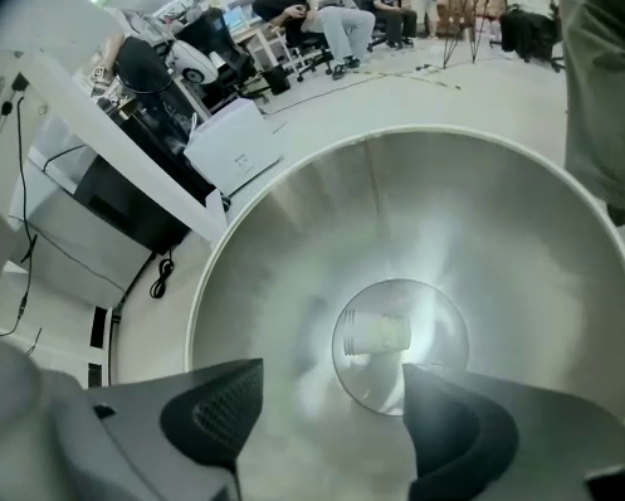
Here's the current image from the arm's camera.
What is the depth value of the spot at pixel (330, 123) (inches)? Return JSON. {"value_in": 32.3}
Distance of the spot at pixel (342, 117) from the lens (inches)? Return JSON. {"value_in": 32.2}
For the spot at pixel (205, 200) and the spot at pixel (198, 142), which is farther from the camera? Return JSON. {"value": "spot at pixel (205, 200)"}
